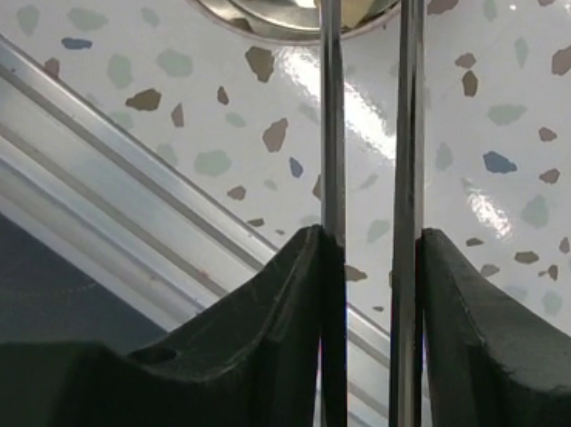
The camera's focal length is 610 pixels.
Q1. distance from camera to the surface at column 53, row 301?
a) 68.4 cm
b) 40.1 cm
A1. b

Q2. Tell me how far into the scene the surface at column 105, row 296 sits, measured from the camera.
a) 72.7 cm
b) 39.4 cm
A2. b

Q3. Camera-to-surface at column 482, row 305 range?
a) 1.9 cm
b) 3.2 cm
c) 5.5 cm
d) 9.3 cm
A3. d

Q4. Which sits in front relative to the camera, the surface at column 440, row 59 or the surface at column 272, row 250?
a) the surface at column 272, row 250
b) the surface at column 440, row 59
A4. b

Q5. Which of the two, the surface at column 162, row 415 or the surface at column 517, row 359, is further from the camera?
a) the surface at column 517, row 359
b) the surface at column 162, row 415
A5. a

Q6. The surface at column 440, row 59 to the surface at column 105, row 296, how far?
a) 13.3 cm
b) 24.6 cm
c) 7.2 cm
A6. b

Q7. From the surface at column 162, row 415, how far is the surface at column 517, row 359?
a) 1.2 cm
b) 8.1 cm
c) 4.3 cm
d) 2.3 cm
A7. c

